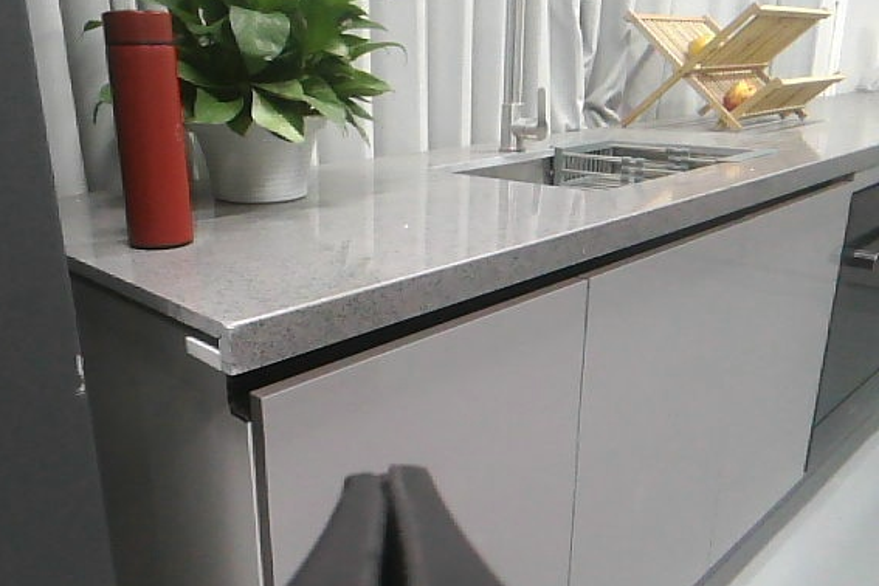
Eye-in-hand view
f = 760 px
### For someone behind the camera facing the same way, is the green plant on their left-hand side?
Yes.

### Imagine arms parked at each side of the frame. Which arm, left or right, would need to stretch less to reach the green plant?
Left.

